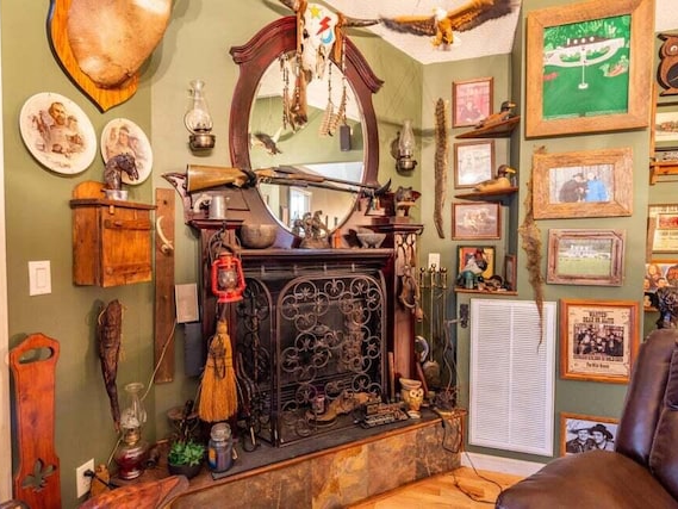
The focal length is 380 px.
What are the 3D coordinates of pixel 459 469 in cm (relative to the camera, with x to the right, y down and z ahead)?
(77, 137, 246)

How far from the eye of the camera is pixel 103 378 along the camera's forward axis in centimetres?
158

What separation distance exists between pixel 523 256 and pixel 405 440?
4.36ft

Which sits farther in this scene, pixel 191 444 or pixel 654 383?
pixel 191 444

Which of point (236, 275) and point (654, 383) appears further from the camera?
point (236, 275)

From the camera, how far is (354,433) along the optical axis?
2088 millimetres

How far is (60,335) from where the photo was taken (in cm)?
140

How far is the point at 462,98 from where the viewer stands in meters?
2.93

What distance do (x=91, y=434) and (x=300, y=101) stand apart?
1943 mm

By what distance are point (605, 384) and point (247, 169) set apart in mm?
2405

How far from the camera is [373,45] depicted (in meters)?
2.74

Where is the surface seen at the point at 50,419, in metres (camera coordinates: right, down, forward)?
(-1.01, 0.57, 1.30)

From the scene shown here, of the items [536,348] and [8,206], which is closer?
[8,206]

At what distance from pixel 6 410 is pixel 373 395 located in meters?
1.73

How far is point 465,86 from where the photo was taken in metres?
2.92

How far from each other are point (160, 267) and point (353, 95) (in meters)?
1.69

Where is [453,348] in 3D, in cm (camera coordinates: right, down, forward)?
(80, 66, 270)

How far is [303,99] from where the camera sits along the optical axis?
224 centimetres

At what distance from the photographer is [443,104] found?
2.93 meters

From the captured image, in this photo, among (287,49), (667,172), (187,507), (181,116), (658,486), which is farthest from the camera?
(667,172)

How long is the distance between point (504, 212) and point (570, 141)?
63 centimetres

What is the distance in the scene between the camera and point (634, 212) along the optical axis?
7.35 feet

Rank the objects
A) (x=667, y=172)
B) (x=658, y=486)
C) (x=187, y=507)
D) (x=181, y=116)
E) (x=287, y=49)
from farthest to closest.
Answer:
1. (x=667, y=172)
2. (x=287, y=49)
3. (x=181, y=116)
4. (x=187, y=507)
5. (x=658, y=486)
